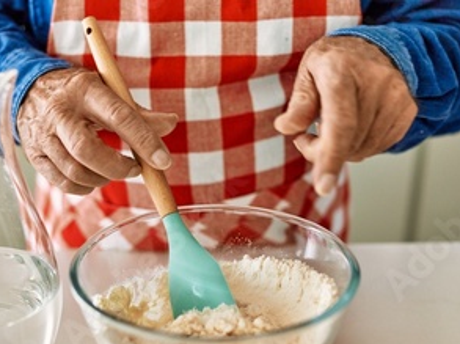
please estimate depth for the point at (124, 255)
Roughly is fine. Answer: 101 centimeters.
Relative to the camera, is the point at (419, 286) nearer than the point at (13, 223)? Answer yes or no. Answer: No.
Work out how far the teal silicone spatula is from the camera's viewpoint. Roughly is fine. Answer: 94 centimeters.
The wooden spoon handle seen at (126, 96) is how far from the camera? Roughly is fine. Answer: 95 centimeters.
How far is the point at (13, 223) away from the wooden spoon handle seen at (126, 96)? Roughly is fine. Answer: 14 centimeters.
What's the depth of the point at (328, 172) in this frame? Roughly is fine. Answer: 84 centimeters.
